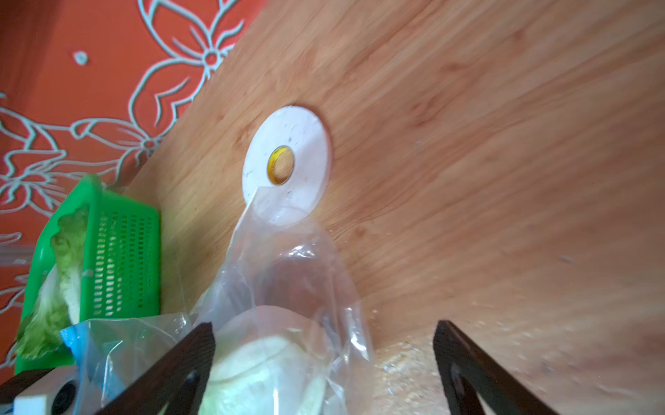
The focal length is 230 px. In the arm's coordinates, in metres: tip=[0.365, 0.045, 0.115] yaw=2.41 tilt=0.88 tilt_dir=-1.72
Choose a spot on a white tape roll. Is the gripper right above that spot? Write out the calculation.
White tape roll: pixel (287, 144)
Where the gripper would land: (398, 302)
Gap right in the image ≈ -0.105 m
Gap up in the image ≈ 0.142 m
Image right, in the arm's axes = (cos(yaw), sin(yaw)) = (cos(2.41), sin(2.41)) = (-0.744, 0.668)
Image up, in the arm's axes = (-sin(yaw), cos(yaw)) = (-0.668, -0.744)
Move = gap right · image right + gap up · image up = -0.105 · (-0.744, 0.668) + 0.142 · (-0.668, -0.744) = (-0.017, -0.176) m
New position = tip + move = (0.365, 0.045) + (-0.017, -0.176) = (0.348, -0.131) m
Distance to move = √((-0.017)² + (-0.176)²) = 0.177 m
Lined up (within 0.02 m)? 0.177 ≥ 0.02, so no
